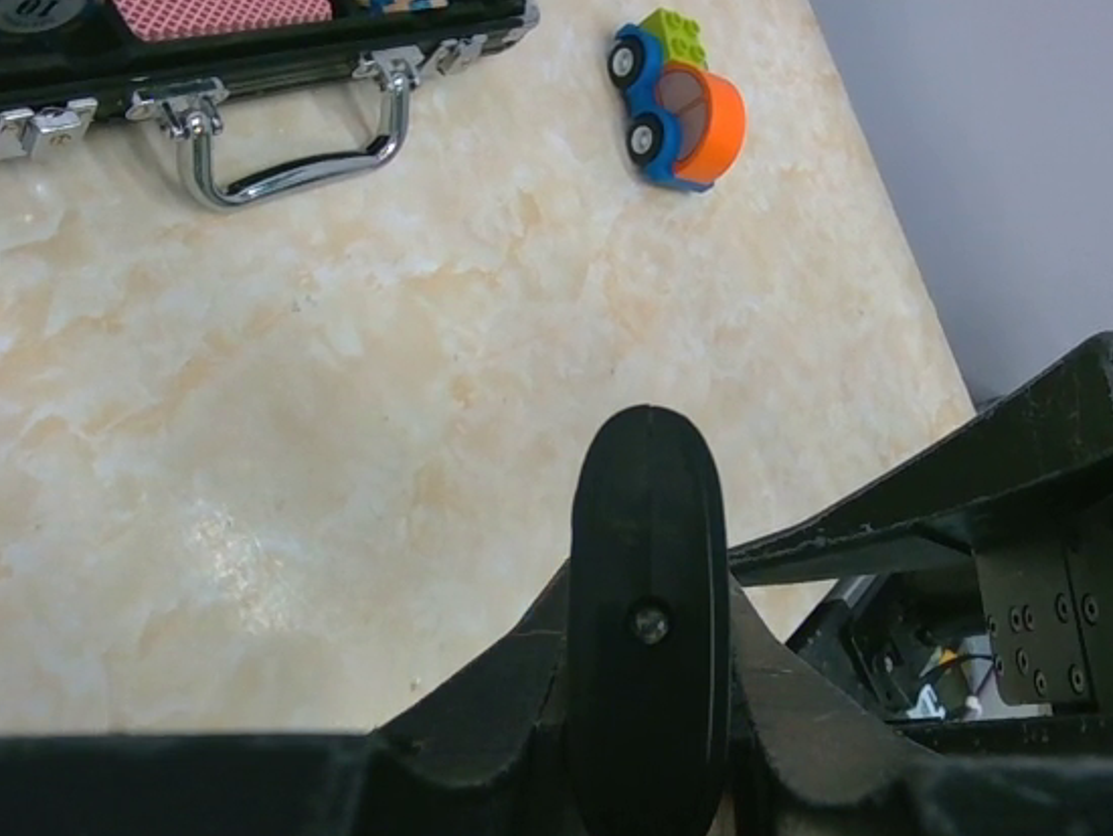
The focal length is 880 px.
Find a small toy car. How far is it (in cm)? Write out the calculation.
Pixel: (682, 100)
Endpoints: (628, 125), (726, 79)
Span in pixels = sqrt((726 - 628)^2 + (125 - 79)^2) = 108 px
Physical span: about 6.0 cm
Distance = focal length * physical span / span in pixels = 880 * 6.0 / 108 = 48.9 cm
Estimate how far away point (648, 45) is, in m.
0.497
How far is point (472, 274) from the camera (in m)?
0.404
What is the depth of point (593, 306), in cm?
45.8
